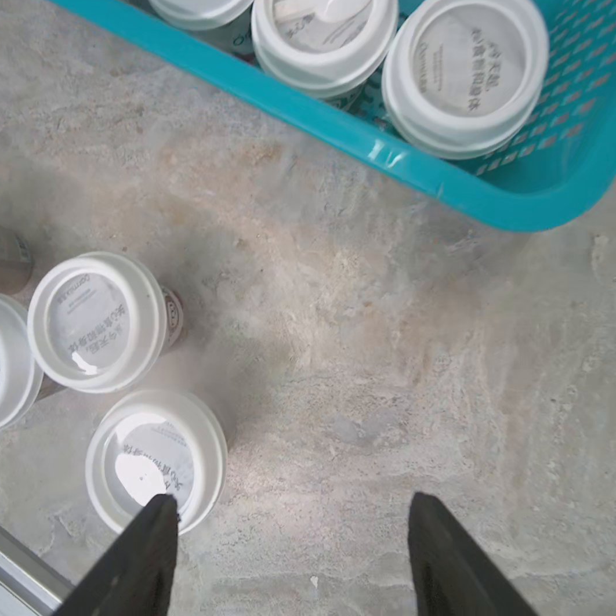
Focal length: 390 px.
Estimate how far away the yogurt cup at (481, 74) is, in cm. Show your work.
True size ≈ 6.9 cm
Endpoints: (397, 32), (536, 101)
Size in pixels = √((536 − 397)² + (101 − 32)²) = 155 px
Depth = focal length × true size / size in pixels = 390 × 6.9 / 155 = 17.4 cm
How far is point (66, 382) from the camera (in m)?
0.203
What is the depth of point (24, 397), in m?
0.217
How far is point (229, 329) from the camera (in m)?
0.274
